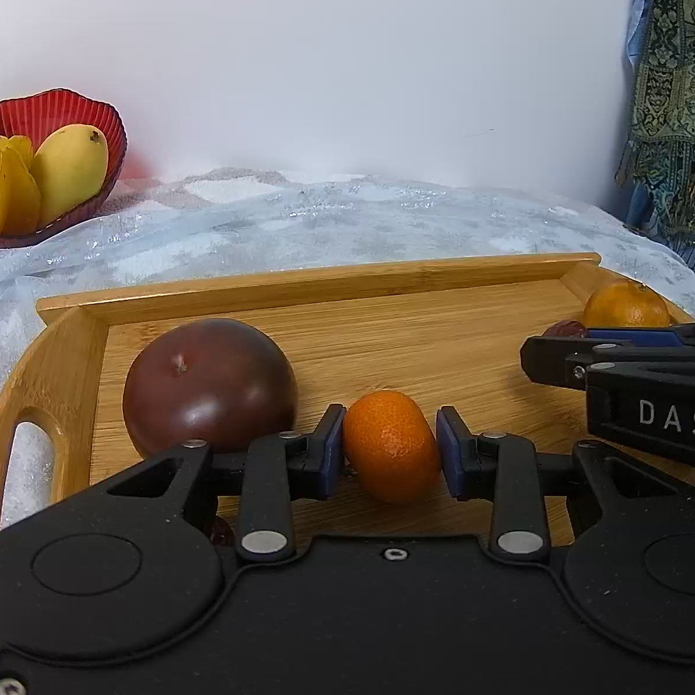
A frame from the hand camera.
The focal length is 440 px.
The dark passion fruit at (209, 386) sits 13 cm from the camera.
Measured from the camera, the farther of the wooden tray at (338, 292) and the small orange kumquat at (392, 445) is the wooden tray.
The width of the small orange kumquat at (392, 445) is 3 cm.
